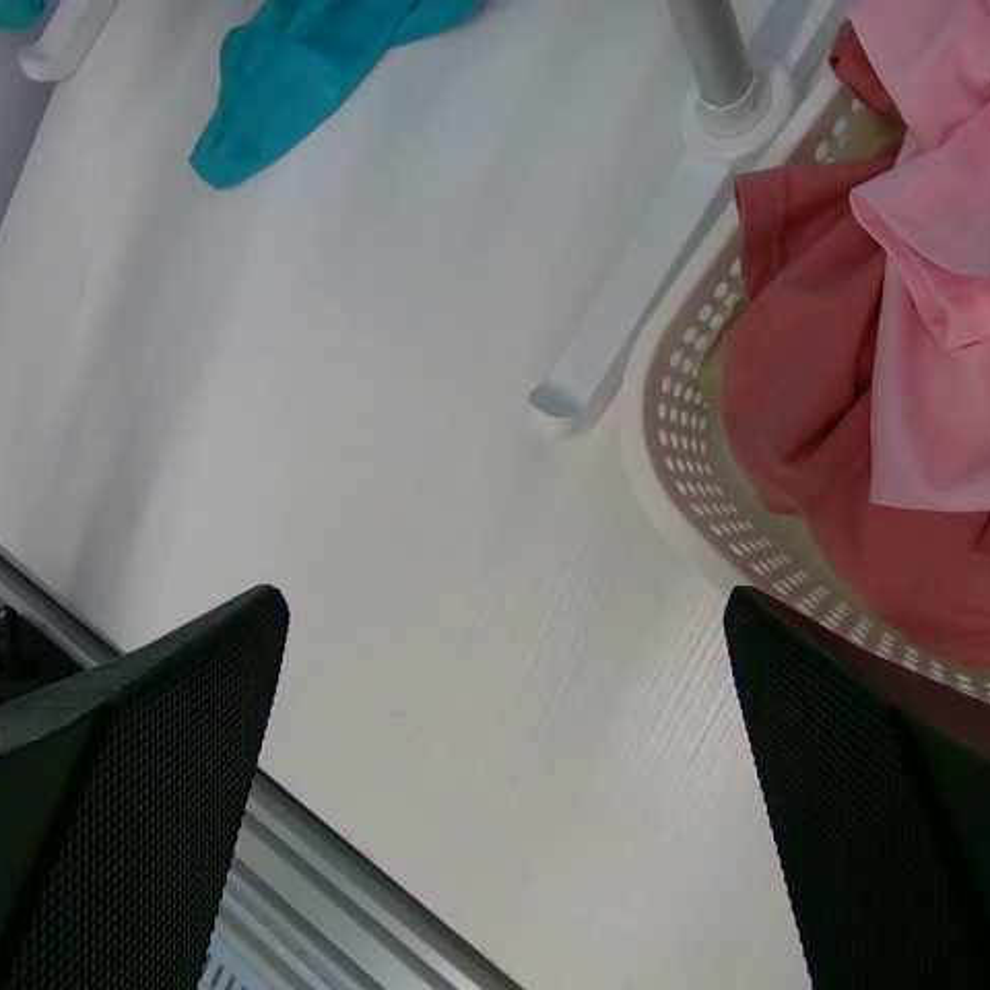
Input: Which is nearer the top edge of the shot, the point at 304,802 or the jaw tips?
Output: the jaw tips
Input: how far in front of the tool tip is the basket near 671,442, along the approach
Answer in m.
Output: 0.164
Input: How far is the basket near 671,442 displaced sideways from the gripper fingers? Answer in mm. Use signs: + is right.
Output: +70
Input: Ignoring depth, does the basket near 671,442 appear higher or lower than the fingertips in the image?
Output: higher
